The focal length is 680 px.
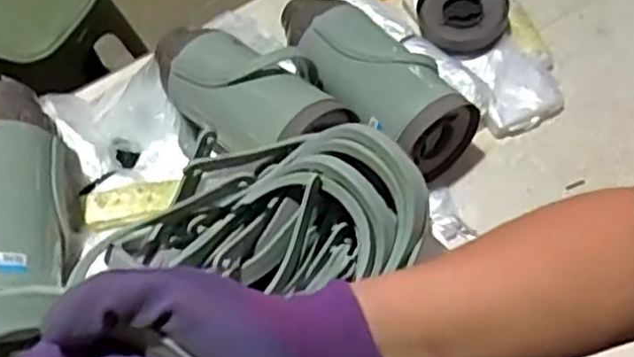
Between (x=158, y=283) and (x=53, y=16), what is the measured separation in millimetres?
1518

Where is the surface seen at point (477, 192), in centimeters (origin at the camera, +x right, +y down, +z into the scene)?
(26.5, 2.3, 110.8)

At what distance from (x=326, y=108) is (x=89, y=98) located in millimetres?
494

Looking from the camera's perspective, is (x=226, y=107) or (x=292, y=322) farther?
(x=226, y=107)

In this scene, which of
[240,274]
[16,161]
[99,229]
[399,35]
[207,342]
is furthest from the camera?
[399,35]

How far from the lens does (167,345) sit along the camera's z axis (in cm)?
31.0

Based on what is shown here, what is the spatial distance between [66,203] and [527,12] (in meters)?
0.86

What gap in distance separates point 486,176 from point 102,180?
636 millimetres

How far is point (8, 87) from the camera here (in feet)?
3.53

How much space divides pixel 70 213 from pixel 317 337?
85.8 centimetres

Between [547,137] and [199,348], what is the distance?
94.2cm

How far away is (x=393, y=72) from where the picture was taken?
1082mm

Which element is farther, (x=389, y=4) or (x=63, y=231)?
(x=389, y=4)

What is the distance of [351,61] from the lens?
108.2 centimetres

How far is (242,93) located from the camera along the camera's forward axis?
106.8 centimetres

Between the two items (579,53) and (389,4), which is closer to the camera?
(579,53)

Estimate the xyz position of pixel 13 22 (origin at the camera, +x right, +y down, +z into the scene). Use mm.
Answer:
(-704, -363, 1627)

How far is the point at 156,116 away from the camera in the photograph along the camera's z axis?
3.926 ft

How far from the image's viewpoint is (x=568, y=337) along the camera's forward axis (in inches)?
14.37

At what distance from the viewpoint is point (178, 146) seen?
46.89 inches

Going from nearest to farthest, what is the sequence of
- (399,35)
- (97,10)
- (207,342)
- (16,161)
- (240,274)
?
(207,342) < (240,274) < (16,161) < (399,35) < (97,10)

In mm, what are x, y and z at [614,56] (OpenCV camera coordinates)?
(533, -219, 1185)

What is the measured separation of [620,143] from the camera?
1097 mm
